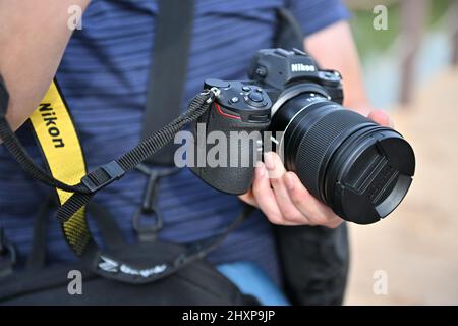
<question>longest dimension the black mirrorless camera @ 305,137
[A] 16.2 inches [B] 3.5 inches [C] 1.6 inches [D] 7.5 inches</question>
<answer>D</answer>
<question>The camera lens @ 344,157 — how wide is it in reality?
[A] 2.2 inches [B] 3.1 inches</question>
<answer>B</answer>
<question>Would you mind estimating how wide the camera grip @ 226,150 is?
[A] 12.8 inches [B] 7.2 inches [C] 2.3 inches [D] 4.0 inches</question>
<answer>C</answer>
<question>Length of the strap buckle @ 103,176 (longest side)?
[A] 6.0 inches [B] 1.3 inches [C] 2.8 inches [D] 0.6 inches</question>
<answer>B</answer>
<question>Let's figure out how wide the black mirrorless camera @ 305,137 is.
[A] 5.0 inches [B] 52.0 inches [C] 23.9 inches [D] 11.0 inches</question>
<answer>A</answer>
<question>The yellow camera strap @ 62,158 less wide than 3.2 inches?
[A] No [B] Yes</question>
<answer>B</answer>
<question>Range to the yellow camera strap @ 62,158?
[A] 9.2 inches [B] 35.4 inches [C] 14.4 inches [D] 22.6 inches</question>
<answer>B</answer>
